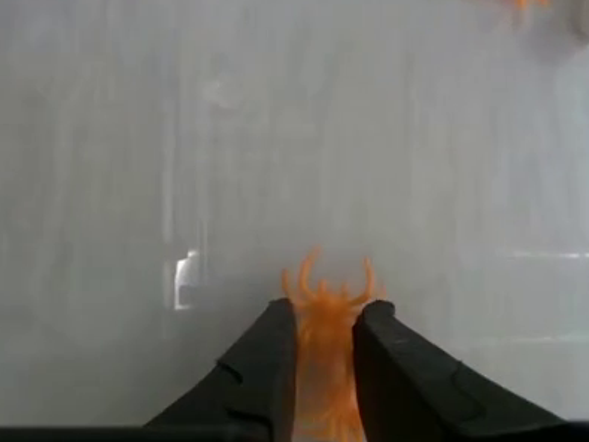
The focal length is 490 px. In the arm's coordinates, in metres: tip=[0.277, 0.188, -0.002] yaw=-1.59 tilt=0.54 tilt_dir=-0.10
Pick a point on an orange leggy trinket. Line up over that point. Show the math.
Orange leggy trinket: at (328, 296)
Spot straight below the gripper: (333, 329)
Offset right in the image ≈ -0.001 m
Offset up in the image ≈ 0.008 m
Image right, in the arm's axes = (cos(yaw), sin(yaw)) = (cos(-1.59), sin(-1.59)) = (-0.019, -1.000)
Image up, in the arm's axes = (-sin(yaw), cos(yaw)) = (1.000, -0.019)
Move = offset right × image right + offset up × image up = -0.001 × (-0.019, -1.000) + 0.008 × (1.000, -0.019) = (0.008, 0.001) m
New position = tip + move = (0.277, 0.188) + (0.008, 0.001) = (0.285, 0.189) m
Length of the move = √(0.008² + 0.001²) = 0.008 m
Lined up before the move (within 0.02 m)? 0.008 < 0.02, so yes
